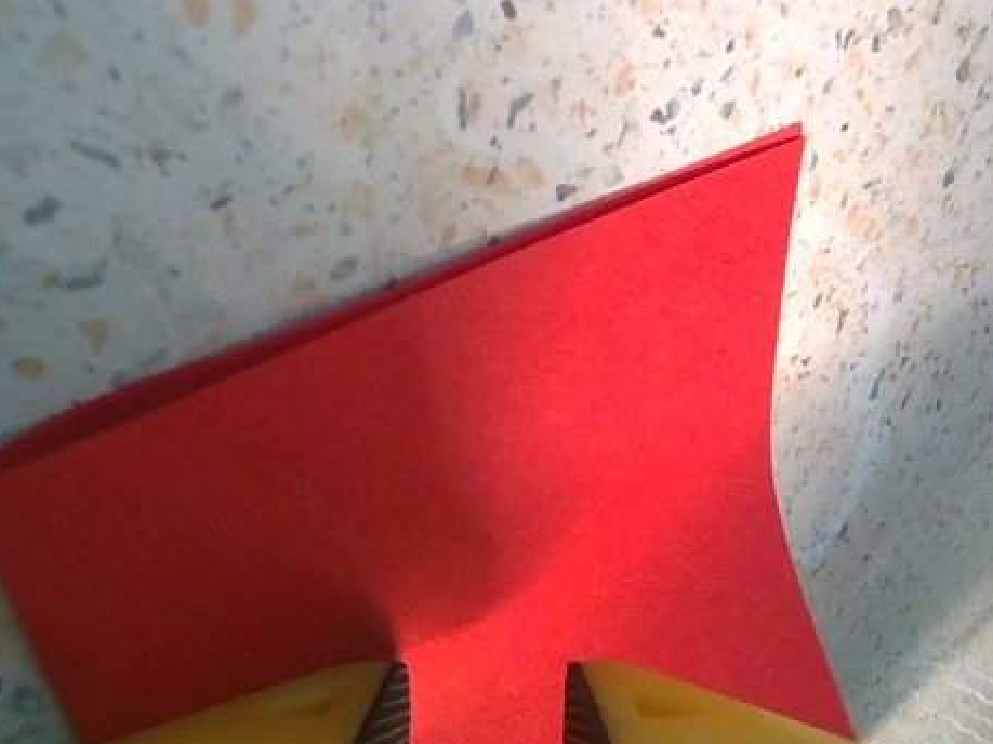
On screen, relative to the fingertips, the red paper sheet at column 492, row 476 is higher.
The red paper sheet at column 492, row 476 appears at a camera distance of 0.09 meters.
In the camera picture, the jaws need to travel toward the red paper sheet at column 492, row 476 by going up.
